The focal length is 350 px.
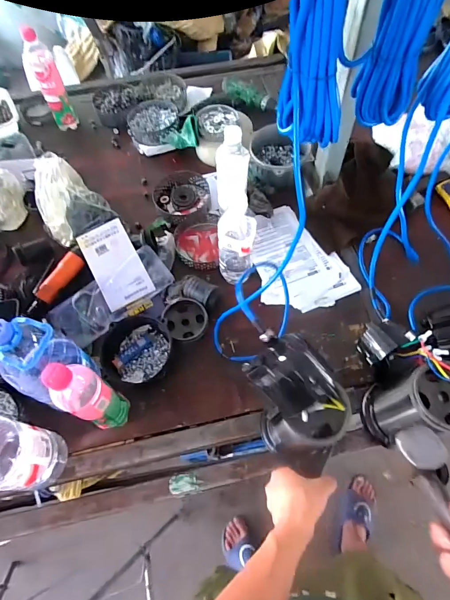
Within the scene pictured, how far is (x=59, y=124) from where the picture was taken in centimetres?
99.2

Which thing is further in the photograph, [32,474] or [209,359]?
[209,359]

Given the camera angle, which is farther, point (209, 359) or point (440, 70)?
point (209, 359)

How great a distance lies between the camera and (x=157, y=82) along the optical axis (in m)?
1.069

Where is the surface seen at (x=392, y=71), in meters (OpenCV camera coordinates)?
(0.189, -0.258, 0.393)

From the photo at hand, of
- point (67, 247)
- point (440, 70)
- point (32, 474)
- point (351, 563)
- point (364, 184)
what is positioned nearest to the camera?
point (440, 70)

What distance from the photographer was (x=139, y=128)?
944 millimetres

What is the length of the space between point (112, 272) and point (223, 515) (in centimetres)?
96.7

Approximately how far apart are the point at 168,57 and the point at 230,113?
1.946 meters

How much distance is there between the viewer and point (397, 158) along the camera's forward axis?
0.884m

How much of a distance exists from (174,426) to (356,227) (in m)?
0.577

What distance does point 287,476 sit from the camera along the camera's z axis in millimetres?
508

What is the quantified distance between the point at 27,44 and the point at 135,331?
2.491 feet

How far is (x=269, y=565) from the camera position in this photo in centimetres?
36.9

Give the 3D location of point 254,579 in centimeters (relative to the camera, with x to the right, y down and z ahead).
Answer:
(2.9, 28.3, 35.3)

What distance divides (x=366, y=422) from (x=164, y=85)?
107.6 cm

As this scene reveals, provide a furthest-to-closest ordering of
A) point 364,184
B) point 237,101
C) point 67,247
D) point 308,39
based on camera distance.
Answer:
point 237,101 → point 364,184 → point 67,247 → point 308,39

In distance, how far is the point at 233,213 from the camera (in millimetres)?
605

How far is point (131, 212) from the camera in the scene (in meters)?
0.840

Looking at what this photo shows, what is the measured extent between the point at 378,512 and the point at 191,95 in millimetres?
1519

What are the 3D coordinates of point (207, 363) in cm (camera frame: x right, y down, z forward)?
(-3.3, 12.0, 66.0)

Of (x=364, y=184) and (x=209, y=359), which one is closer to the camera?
(x=209, y=359)

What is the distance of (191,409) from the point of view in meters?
0.628
